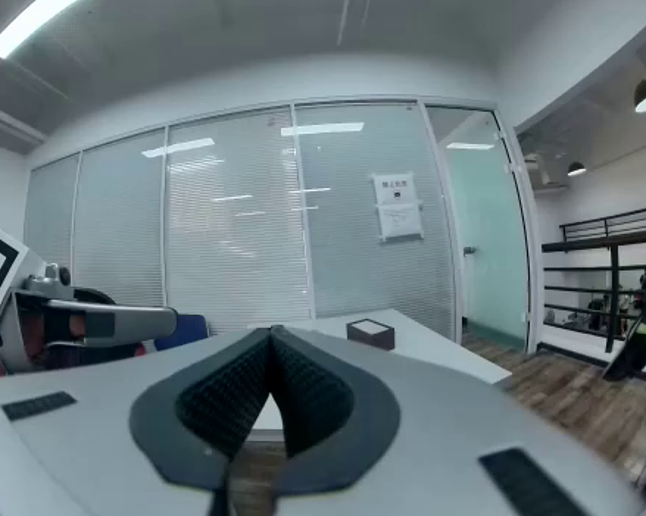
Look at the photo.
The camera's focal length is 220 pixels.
How much farther off is point [156, 109] than the table at [442, 338]? I need it in metres. 0.37m
How much farther off is point [421, 147] than point [345, 330]? I need it in metres. 0.39m
Point [458, 169] or point [222, 255]: which one is farther away from the camera? point [458, 169]
I want to know how far point [374, 46] is from the camera. I need it in metres. 1.64m
please estimate depth for point [334, 241]
I need it in metres. 1.60m
